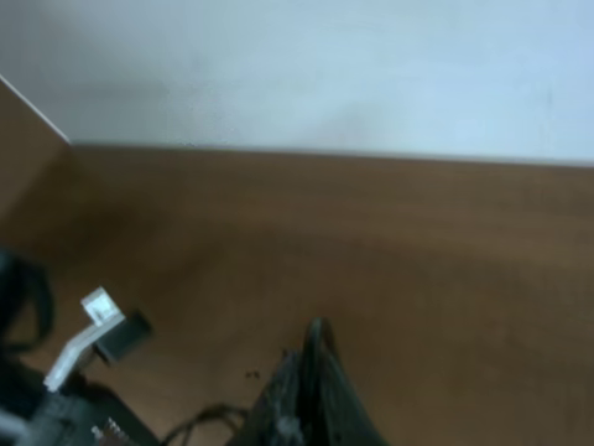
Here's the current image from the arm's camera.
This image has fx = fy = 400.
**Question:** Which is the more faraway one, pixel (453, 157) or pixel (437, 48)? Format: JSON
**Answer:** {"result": "pixel (453, 157)"}

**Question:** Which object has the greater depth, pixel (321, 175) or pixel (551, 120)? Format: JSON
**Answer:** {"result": "pixel (321, 175)"}

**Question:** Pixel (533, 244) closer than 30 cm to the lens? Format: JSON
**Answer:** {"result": false}

